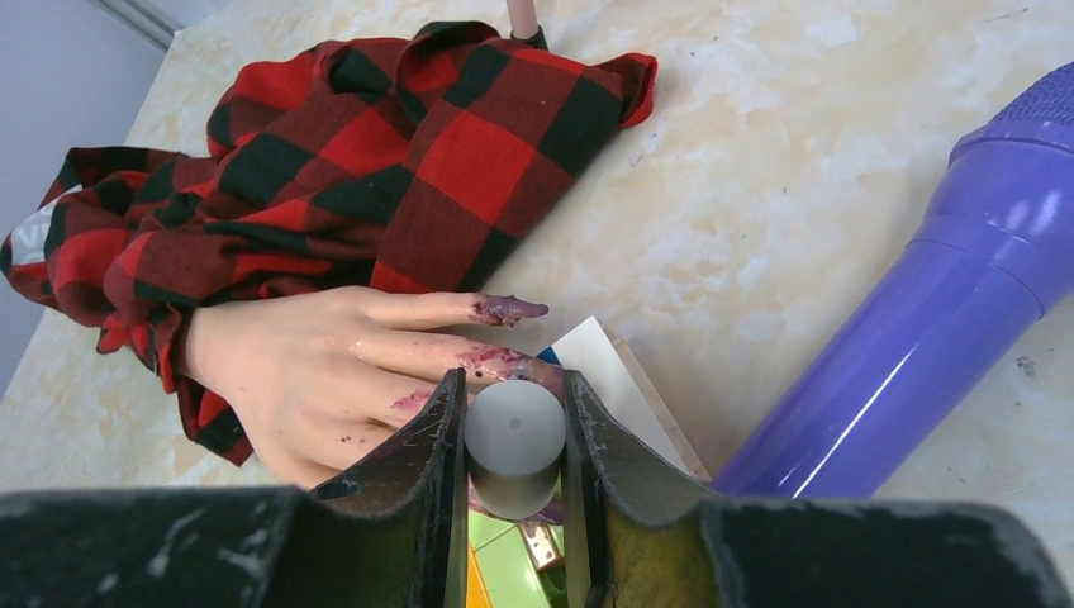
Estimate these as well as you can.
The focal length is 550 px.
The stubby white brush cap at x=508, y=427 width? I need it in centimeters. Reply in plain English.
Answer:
Measured across, the stubby white brush cap at x=508, y=427 comes to 1.6 cm.
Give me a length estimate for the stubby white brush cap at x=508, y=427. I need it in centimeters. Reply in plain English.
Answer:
Taking its longest dimension, the stubby white brush cap at x=508, y=427 measures about 3.0 cm.
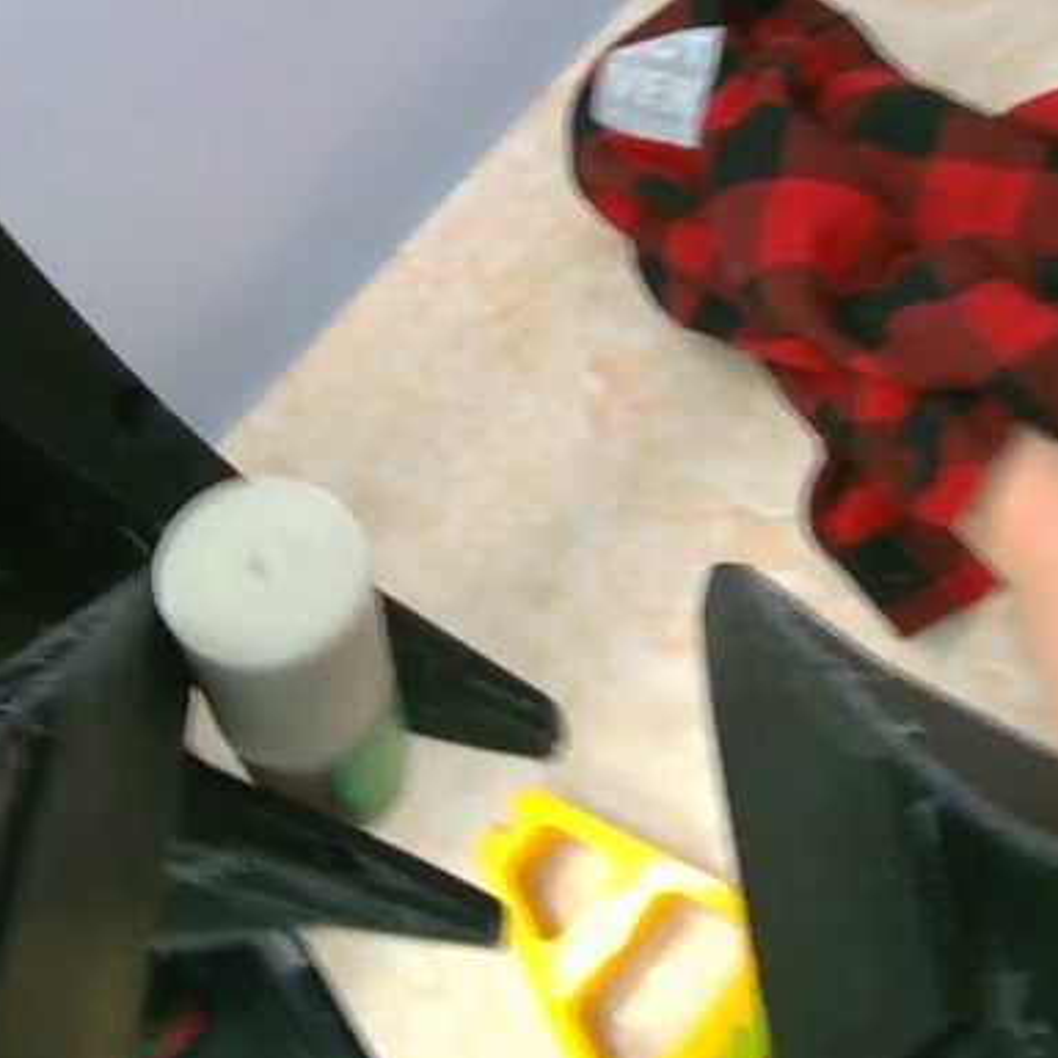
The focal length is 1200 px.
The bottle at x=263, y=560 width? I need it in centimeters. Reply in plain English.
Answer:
Measured across, the bottle at x=263, y=560 comes to 2.1 cm.
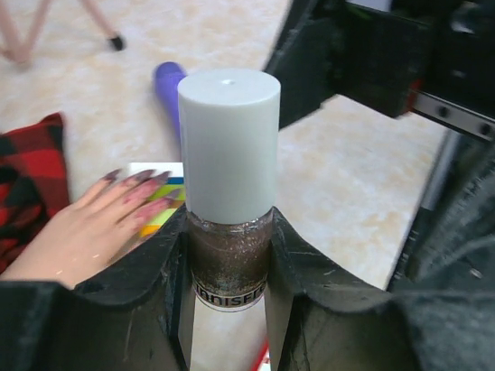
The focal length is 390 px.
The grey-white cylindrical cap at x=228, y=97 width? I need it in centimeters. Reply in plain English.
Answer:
Measured across, the grey-white cylindrical cap at x=228, y=97 comes to 2.2 cm.
